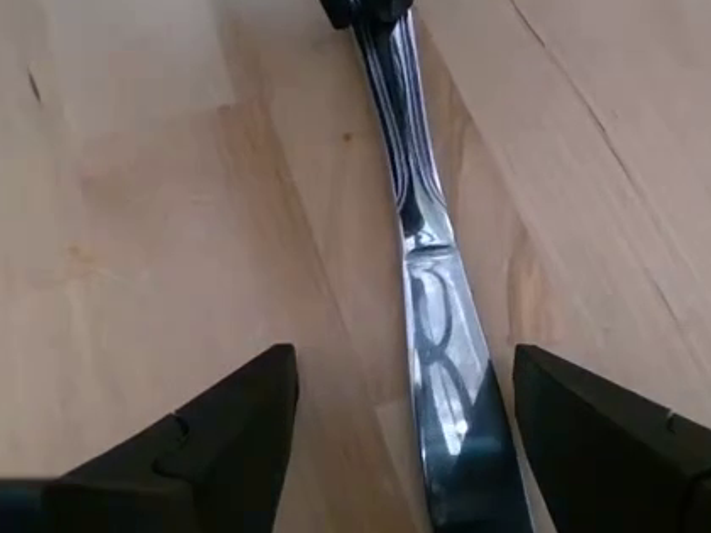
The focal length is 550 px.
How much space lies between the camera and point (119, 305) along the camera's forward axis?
0.365 feet

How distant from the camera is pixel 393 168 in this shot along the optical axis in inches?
4.69

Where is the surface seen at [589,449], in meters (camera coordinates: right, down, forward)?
(0.033, 0.026, 0.077)

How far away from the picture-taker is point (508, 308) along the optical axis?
0.375 ft

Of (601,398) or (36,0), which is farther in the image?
(36,0)

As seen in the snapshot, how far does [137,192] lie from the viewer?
4.66 inches

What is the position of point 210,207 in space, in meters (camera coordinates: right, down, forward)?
(-0.031, -0.013, 0.118)

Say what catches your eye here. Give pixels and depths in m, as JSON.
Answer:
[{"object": "blade", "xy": [440, 395], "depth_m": 0.106}]

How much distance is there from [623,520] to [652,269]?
0.066 metres

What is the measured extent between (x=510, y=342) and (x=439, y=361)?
16 mm

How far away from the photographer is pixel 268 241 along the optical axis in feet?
0.383

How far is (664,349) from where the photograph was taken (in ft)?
0.372

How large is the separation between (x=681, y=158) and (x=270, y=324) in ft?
0.332

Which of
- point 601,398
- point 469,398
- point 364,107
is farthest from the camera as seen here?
point 364,107

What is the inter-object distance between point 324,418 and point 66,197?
0.237 feet

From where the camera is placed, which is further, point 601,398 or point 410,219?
point 410,219

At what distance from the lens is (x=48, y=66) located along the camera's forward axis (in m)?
0.126

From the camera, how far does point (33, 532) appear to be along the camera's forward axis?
0.117 ft
